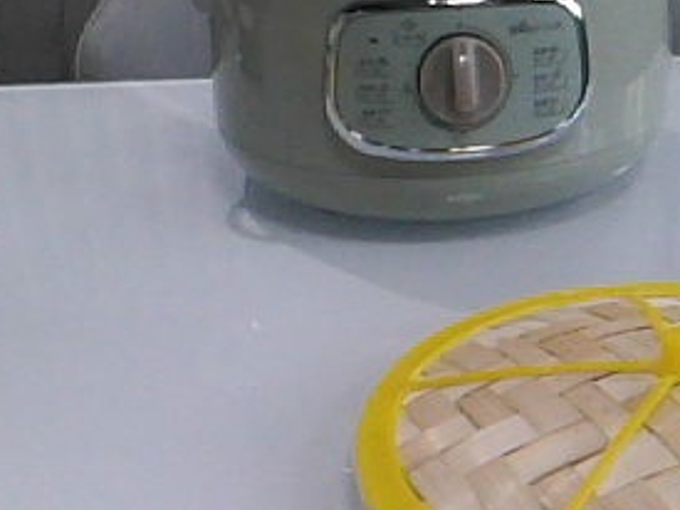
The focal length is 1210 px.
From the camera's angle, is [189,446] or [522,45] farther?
[522,45]

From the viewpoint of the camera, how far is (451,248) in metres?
0.60

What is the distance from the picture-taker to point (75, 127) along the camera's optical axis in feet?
2.62

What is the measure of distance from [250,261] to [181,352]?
9.3 centimetres

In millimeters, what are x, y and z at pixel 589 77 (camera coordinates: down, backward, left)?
(-82, -573, -117)

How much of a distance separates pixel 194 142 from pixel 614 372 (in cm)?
41.4

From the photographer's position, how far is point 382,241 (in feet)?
2.00

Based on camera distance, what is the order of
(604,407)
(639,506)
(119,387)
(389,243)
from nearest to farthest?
1. (639,506)
2. (604,407)
3. (119,387)
4. (389,243)

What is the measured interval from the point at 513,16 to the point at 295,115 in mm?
114

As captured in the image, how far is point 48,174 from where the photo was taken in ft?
2.38

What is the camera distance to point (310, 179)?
0.60m

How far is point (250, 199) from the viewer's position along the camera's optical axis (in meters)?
0.67

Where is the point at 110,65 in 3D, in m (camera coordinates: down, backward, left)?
(-0.139, -0.930, 0.170)

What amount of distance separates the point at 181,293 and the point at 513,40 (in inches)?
7.45

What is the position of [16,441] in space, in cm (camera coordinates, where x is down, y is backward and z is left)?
(7.1, -46.3, 12.2)

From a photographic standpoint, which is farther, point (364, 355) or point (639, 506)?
point (364, 355)

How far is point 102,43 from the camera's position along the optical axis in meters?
0.94

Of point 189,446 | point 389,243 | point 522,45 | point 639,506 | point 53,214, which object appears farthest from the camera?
point 53,214

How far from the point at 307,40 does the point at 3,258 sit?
0.619 ft

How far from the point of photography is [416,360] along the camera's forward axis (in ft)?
1.51

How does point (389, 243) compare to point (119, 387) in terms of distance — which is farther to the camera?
point (389, 243)

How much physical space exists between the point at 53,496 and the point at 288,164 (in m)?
0.23

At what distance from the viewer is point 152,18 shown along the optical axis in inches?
37.49
